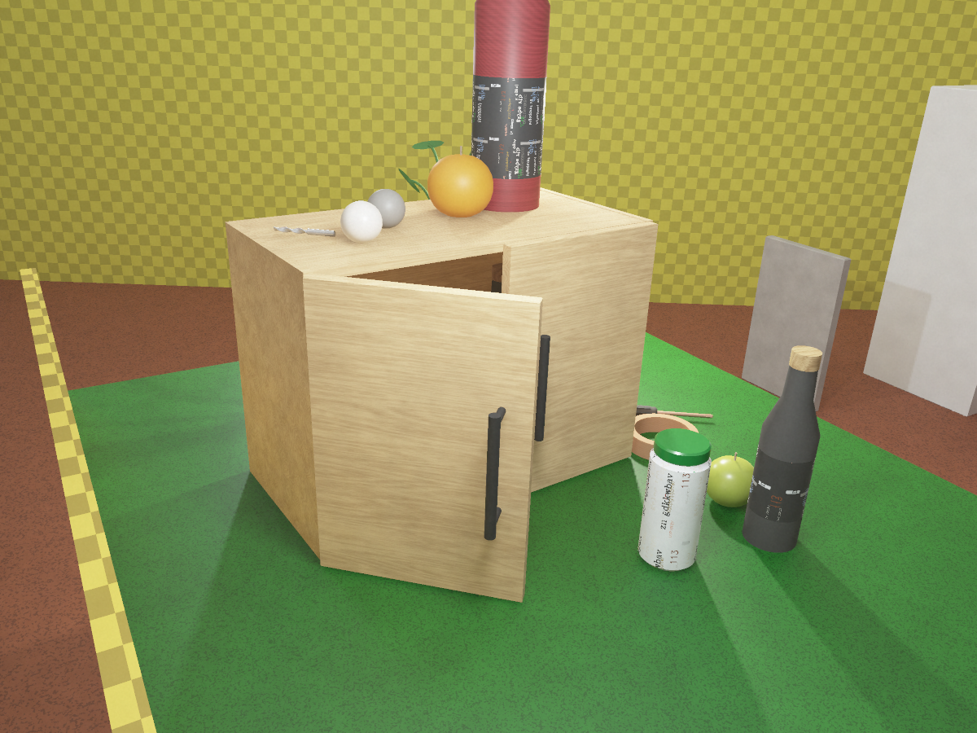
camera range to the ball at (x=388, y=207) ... 86.8 cm
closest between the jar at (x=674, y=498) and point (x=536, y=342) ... point (x=536, y=342)
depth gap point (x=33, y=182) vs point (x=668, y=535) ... 293.1 cm
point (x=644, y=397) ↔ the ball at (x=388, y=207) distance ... 57.0 cm
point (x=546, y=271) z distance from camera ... 88.3 cm
